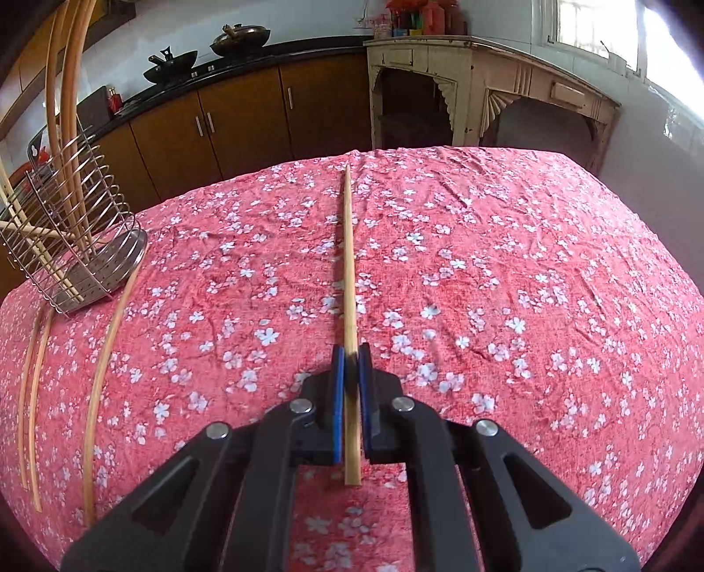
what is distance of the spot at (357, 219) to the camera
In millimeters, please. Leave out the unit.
198

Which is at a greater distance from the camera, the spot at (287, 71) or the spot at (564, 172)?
spot at (287, 71)

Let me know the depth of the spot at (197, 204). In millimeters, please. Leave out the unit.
228

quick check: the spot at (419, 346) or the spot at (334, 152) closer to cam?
spot at (419, 346)

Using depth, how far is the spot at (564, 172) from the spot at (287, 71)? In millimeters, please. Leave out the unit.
1107

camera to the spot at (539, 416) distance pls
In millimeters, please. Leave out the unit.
97

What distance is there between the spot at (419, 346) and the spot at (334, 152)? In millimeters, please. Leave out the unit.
1309

